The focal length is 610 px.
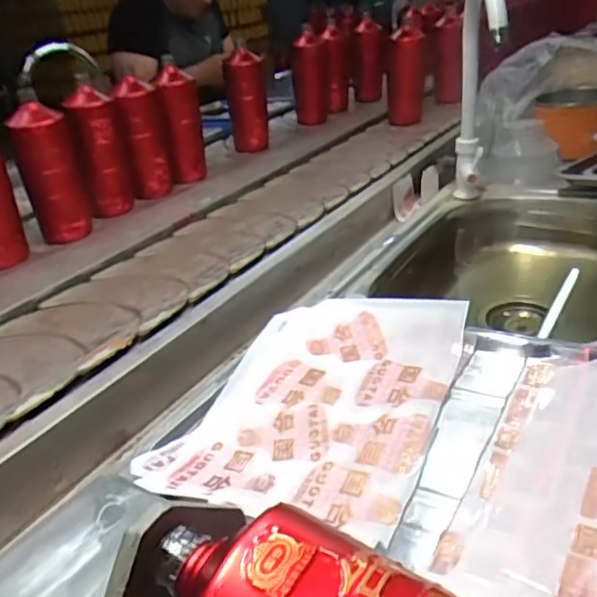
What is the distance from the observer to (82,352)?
0.61 m

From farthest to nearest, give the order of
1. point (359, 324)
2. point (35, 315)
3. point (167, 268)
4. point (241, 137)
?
point (241, 137) > point (167, 268) > point (35, 315) > point (359, 324)

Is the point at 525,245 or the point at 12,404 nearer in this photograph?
the point at 12,404

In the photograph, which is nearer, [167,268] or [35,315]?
[35,315]

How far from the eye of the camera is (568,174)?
0.90m

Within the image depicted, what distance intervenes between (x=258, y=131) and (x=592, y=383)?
90.1cm

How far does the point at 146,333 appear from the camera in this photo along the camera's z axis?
62.7 cm

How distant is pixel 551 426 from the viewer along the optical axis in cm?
45.9

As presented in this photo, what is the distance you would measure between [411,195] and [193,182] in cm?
39.1

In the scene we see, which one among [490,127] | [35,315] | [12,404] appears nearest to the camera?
[12,404]

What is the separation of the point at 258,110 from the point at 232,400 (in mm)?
824

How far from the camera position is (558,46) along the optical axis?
1.13m

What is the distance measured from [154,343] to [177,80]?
590mm

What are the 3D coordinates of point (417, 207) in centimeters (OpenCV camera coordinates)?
(20.0, -15.3, 102.1)

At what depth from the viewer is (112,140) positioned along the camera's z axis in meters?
0.94

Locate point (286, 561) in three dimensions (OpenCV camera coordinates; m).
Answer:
(-0.004, 0.094, 0.218)

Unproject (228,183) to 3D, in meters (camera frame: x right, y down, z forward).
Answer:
(-0.125, -0.204, 1.088)

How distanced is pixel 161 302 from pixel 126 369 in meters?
0.15

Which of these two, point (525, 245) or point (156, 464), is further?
point (525, 245)

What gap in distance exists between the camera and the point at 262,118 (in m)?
1.22

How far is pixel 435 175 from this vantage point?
958mm

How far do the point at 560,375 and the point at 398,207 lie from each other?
53.1 cm

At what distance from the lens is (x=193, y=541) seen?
0.26m
